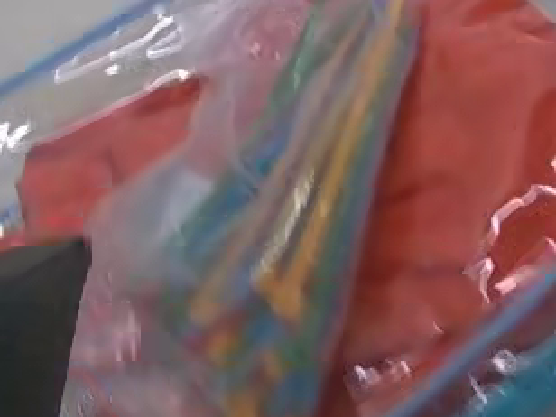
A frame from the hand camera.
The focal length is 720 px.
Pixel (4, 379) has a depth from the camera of 70 millimetres.
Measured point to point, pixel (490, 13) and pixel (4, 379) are 201 millimetres apart.
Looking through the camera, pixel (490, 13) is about 228 millimetres away.
